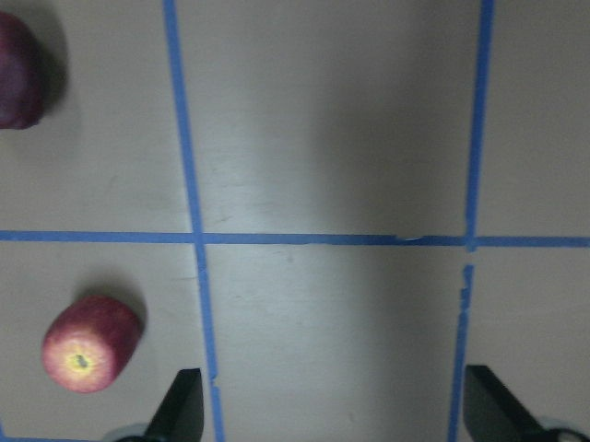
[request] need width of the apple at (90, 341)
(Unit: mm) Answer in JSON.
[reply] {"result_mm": 70}
